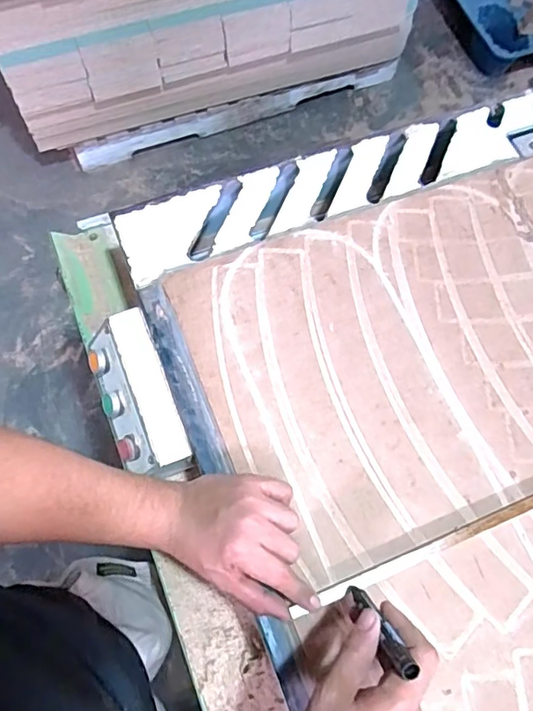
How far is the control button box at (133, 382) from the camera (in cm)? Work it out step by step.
Edge pixels: (110, 316), (167, 477)
Actual size across the line of sight ≈ 19.0 cm
Size in the image = √((167 − 110)² + (477 − 316)²) = 171 px
Focal length ≈ 540 px
Distance = focal length × actual size ÷ size in the image = 540 × 19.0 ÷ 171 = 60.0 cm
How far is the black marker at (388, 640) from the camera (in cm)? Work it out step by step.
Edge pixels: (351, 586), (408, 680)
Actual size across the line of sight ≈ 9.0 cm
Size in the image = √((408 − 351)² + (680 − 586)²) = 110 px
Distance = focal length × actual size ÷ size in the image = 540 × 9.0 ÷ 110 = 44.2 cm
